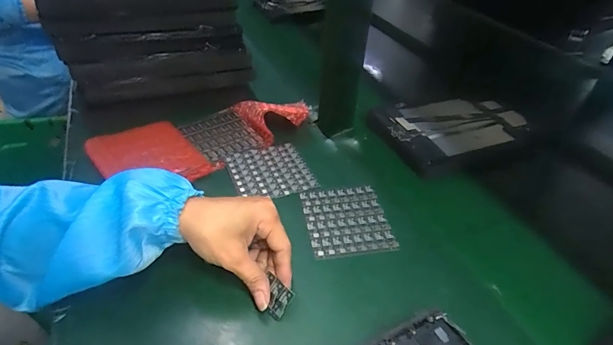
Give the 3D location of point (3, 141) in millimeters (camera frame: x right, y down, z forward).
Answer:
(-637, -64, 778)

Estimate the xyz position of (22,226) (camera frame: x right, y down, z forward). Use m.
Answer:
(-0.246, 0.047, 0.321)

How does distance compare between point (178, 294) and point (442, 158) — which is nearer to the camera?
point (178, 294)

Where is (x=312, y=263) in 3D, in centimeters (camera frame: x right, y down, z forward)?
(0.6, 9.4, 38.6)

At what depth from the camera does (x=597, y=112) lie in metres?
0.805

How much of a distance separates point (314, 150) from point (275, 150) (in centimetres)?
6.0

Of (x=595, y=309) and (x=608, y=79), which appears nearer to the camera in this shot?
(x=595, y=309)

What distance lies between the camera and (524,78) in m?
0.926

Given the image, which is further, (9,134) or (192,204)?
(9,134)

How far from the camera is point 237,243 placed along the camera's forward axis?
1.061 ft

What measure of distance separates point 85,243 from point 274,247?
0.160 m

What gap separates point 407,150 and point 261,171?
0.689 feet

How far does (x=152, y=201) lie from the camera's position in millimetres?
318

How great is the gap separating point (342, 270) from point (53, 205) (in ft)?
0.910

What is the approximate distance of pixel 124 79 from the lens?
536mm

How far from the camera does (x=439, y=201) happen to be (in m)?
0.478

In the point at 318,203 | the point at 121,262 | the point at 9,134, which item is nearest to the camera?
the point at 121,262

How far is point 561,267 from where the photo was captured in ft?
1.289

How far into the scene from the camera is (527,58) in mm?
915

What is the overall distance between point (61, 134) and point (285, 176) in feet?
2.038

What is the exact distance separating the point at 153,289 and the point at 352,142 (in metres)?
0.321

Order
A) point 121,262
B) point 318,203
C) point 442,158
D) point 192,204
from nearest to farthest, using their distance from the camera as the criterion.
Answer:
point 121,262 < point 192,204 < point 318,203 < point 442,158

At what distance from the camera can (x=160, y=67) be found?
1.834 feet
